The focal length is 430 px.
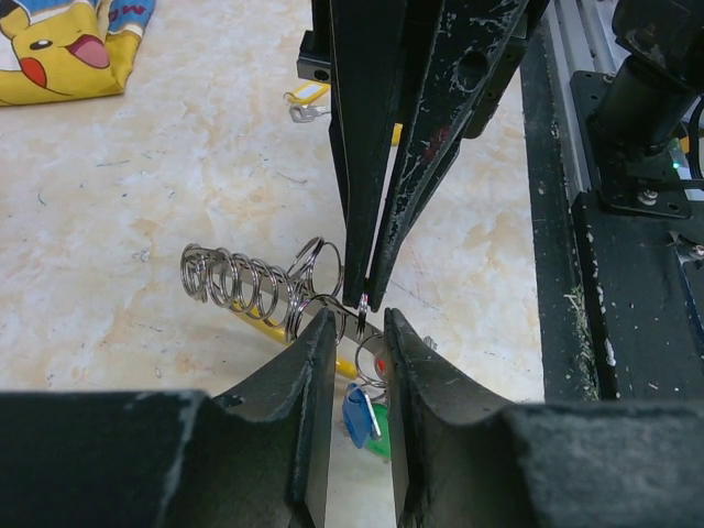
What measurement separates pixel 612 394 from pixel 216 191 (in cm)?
29.9

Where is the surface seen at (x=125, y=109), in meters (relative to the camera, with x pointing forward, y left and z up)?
(0.377, 0.205, 0.138)

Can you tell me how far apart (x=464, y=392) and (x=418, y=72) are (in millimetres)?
82

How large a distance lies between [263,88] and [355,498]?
357 millimetres

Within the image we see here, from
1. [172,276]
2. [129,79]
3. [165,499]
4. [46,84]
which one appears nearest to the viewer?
[165,499]

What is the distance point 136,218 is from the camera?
306 millimetres

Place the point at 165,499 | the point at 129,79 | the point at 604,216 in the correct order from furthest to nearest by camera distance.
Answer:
the point at 129,79, the point at 604,216, the point at 165,499

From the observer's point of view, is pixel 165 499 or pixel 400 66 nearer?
pixel 165 499

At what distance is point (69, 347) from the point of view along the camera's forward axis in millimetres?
247

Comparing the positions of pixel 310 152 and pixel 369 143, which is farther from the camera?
pixel 310 152

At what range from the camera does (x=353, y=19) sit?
0.343ft

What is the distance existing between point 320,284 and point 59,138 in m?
0.260

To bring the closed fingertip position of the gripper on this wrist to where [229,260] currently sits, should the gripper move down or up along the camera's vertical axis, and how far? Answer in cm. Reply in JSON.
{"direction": "up", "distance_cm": 2.1}

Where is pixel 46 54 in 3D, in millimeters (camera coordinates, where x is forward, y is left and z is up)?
(366, 268, 181)

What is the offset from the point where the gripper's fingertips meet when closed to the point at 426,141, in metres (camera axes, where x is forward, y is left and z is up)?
(-0.030, -0.018, 0.054)

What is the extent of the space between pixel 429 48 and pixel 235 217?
0.757ft

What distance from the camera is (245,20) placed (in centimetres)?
48.3

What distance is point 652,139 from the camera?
13.90 inches

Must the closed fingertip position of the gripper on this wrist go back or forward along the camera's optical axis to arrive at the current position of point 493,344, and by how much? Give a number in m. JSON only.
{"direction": "forward", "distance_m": 0.115}

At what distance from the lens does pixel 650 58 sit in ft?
0.999

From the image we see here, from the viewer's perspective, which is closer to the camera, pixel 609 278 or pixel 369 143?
pixel 369 143

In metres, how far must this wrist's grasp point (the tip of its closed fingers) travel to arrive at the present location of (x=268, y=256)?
0.158

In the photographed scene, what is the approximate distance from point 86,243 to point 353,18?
0.870ft

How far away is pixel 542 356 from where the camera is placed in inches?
10.97

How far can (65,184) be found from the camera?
320 mm

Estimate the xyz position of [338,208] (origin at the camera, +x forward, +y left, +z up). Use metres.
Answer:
(0.323, 0.015, 0.042)

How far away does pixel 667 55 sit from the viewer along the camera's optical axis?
0.955 feet
